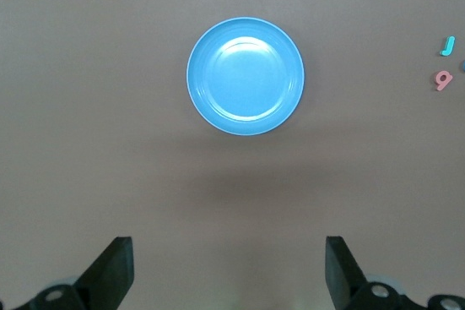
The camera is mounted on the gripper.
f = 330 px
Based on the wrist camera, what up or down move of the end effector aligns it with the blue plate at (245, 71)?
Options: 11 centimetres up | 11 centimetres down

11 centimetres up

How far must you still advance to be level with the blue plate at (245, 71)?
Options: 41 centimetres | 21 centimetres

41 centimetres

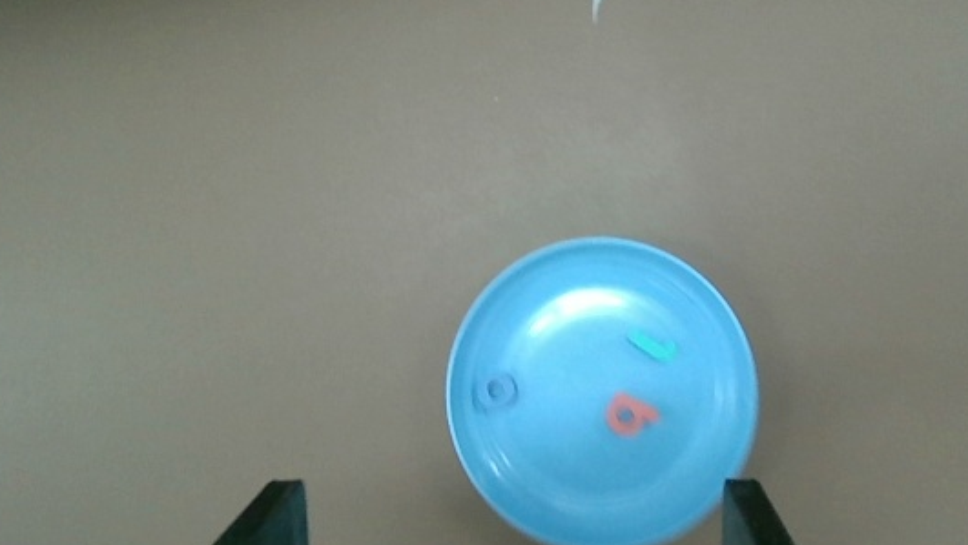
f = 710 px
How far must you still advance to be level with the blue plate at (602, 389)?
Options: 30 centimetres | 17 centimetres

30 centimetres

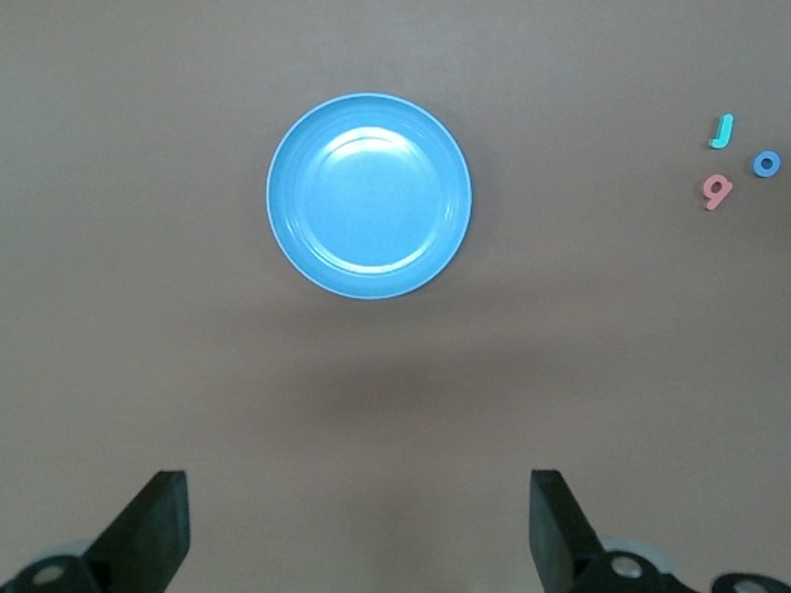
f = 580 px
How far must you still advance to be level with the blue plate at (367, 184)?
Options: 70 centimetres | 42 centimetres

42 centimetres

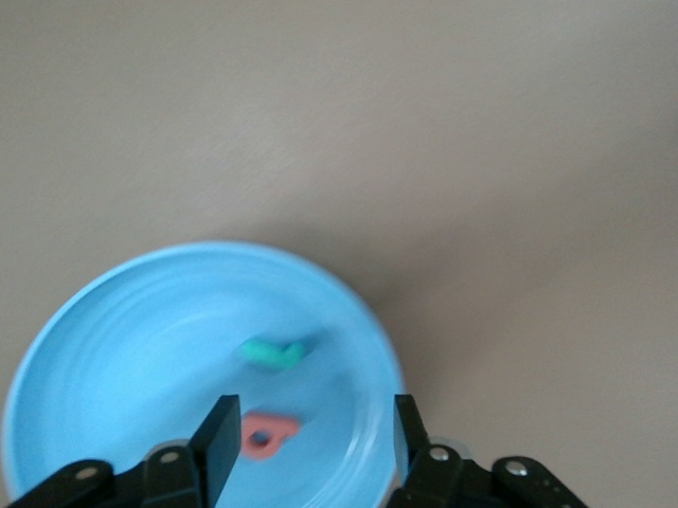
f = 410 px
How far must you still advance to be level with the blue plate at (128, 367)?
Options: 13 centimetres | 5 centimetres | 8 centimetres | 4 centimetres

5 centimetres

